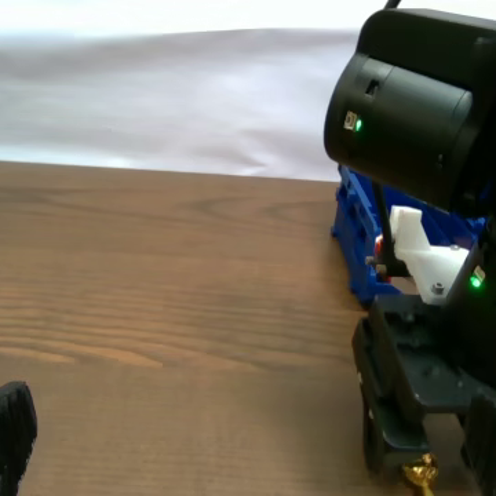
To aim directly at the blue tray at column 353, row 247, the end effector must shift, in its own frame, down.
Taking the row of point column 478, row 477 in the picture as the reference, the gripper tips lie above it.
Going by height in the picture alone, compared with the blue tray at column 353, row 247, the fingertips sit lower.
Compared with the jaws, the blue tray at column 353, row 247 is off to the right.
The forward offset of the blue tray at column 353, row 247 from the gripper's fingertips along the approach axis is 304 mm.
